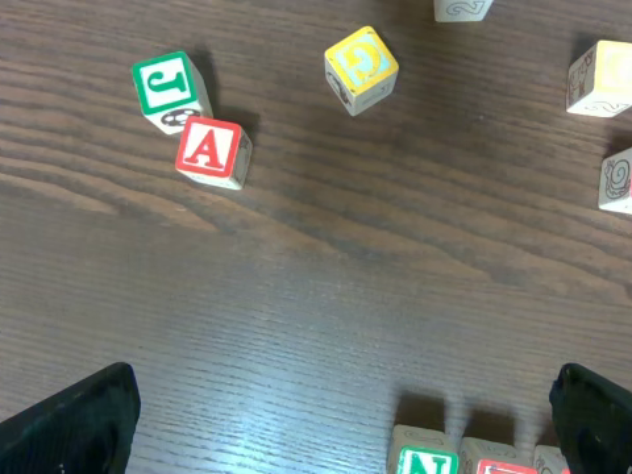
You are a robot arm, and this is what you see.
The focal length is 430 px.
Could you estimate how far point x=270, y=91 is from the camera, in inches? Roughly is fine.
10
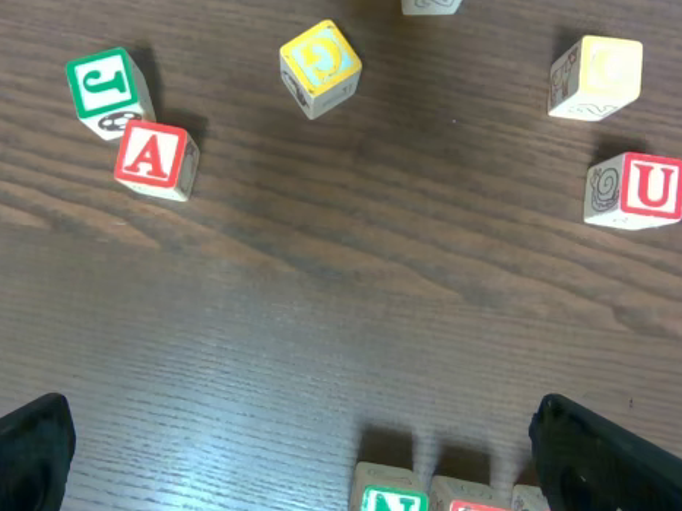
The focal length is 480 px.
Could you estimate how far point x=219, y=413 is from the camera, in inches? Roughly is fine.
9
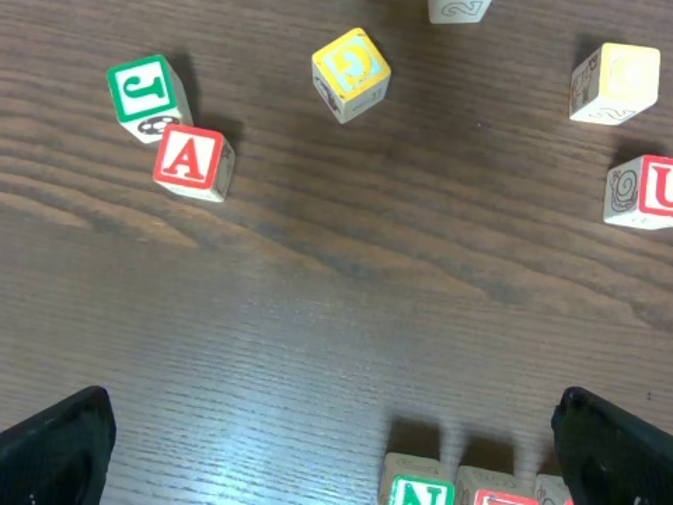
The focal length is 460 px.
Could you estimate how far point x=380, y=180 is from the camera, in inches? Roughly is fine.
10
